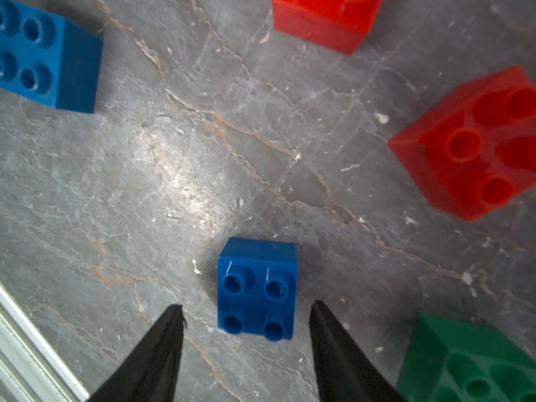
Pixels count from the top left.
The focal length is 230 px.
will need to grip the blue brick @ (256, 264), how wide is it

about 3.0 centimetres

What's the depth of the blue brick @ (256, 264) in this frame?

about 8.7 centimetres

